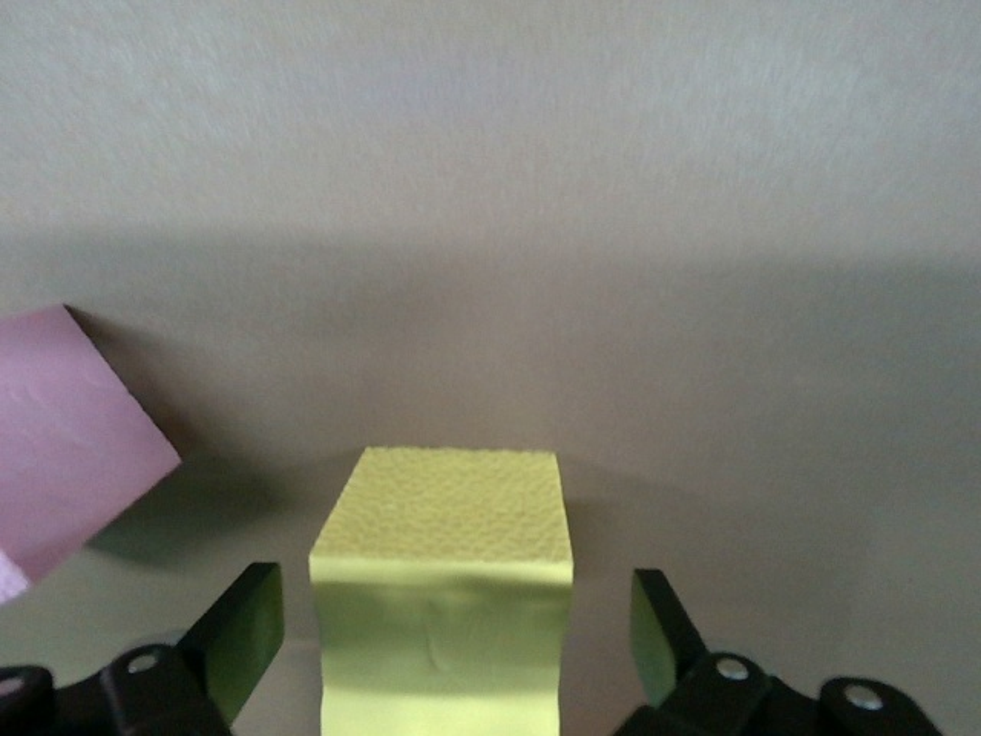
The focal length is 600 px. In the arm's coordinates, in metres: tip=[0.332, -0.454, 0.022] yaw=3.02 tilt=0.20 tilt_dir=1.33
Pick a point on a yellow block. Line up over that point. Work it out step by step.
Yellow block: at (443, 589)
Where the gripper would land: (458, 599)
Gap right in the picture: about -0.001 m
Gap up in the picture: about 0.023 m
Picture right, in the arm's axes = (cos(yaw), sin(yaw)) = (cos(3.02), sin(3.02)) = (-0.993, 0.121)
Picture up, in the arm's axes = (-sin(yaw), cos(yaw)) = (-0.121, -0.993)
Move = gap right * picture right + gap up * picture up = -0.001 * (-0.993, 0.121) + 0.023 * (-0.121, -0.993) = (-0.002, -0.023) m
Goal = tip + move = (0.332, -0.454) + (-0.002, -0.023) = (0.330, -0.477) m
Distance to move = sqrt((-0.002)^2 + (-0.023)^2) = 0.023 m
Already lined up (within 0.02 m)? 0.023 >= 0.02, so no
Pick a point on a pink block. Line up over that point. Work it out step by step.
Pink block: at (69, 445)
Where the gripper would land: (458, 599)
Gap right in the picture: about -0.098 m
Gap up in the picture: about 0.047 m
Picture right, in the arm's axes = (cos(yaw), sin(yaw)) = (cos(3.02), sin(3.02)) = (-0.993, 0.121)
Picture up, in the arm's axes = (-sin(yaw), cos(yaw)) = (-0.121, -0.993)
Move = gap right * picture right + gap up * picture up = -0.098 * (-0.993, 0.121) + 0.047 * (-0.121, -0.993) = (0.092, -0.059) m
Goal = tip + move = (0.332, -0.454) + (0.092, -0.059) = (0.424, -0.513) m
Distance to move = sqrt(0.092^2 + (-0.059)^2) = 0.109 m
Already lined up (within 0.02 m)? 0.109 >= 0.02, so no
